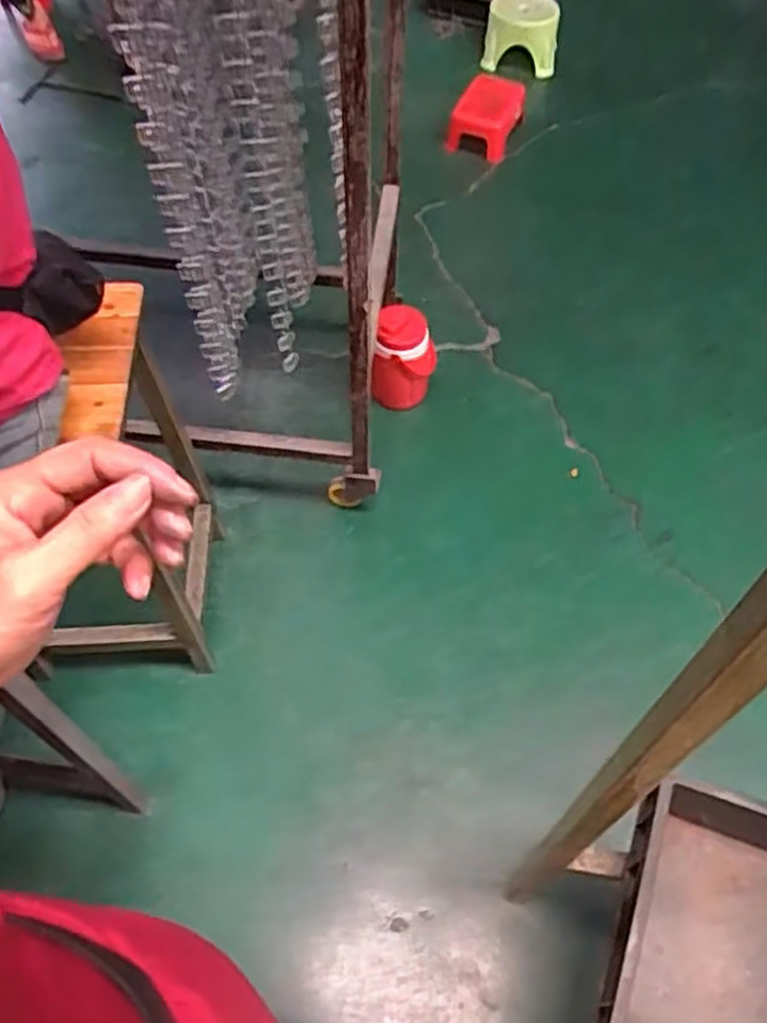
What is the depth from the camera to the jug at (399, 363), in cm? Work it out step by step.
Edge pixels: (409, 305), (397, 411)
Physical span across the line of sight ≈ 22.3 cm
Span in the image = √((409 - 397)² + (411 - 305)²) = 107 px
Focal length ≈ 780 px
Distance = focal length × physical span / span in the image = 780 × 22.3 / 107 = 162.6 cm
